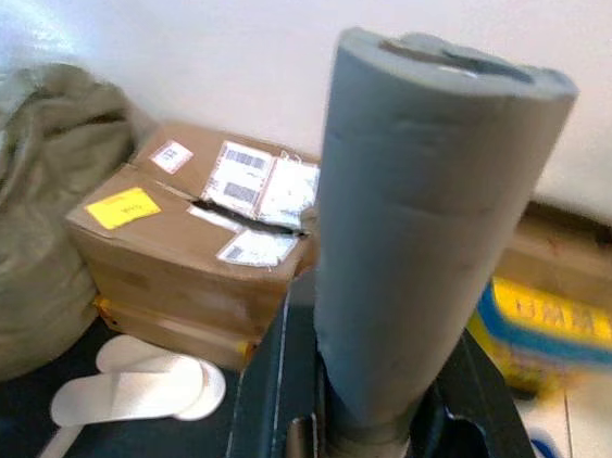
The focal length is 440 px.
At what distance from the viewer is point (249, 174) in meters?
0.85

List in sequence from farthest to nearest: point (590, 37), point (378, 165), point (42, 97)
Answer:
point (42, 97) → point (590, 37) → point (378, 165)

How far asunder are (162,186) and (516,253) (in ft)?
1.99

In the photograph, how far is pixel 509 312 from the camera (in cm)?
68.0

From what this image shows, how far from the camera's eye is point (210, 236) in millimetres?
744

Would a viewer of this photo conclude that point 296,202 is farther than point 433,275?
Yes

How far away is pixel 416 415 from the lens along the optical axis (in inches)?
2.88

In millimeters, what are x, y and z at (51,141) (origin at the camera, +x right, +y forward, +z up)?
(-419, 736, 144)

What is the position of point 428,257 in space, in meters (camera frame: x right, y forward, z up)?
(0.017, 0.060, -0.004)

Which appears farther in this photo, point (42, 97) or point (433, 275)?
point (42, 97)

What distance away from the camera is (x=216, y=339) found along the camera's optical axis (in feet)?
2.64

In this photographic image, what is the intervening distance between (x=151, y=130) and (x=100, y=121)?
123 mm

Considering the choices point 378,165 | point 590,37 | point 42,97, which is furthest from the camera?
point 42,97

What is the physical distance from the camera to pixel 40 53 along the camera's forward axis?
2.656 feet

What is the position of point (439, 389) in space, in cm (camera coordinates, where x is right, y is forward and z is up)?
(2.0, 6.6, -2.4)

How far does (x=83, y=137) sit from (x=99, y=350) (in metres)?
0.41

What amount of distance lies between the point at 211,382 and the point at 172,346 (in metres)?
0.10

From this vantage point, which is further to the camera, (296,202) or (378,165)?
(296,202)

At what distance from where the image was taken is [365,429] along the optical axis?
71mm

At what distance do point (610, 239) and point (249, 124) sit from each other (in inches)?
25.81

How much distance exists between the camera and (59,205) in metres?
0.74

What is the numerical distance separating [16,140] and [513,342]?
84.2 cm

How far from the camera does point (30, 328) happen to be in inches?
29.40
